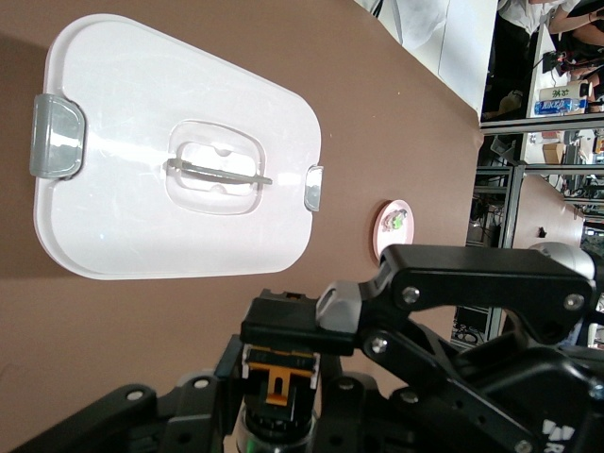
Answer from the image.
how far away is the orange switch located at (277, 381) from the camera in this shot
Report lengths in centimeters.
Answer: That's 13.1 centimeters.
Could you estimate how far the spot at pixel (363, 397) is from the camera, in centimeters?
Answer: Maybe 11.2 centimeters.
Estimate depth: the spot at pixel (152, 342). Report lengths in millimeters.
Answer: It's about 529 millimeters away.
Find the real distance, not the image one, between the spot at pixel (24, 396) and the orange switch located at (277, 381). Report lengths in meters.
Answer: Somewhere around 0.456 meters.
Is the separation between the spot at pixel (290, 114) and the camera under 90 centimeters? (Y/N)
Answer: Y
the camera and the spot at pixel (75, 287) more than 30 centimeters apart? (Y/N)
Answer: Y
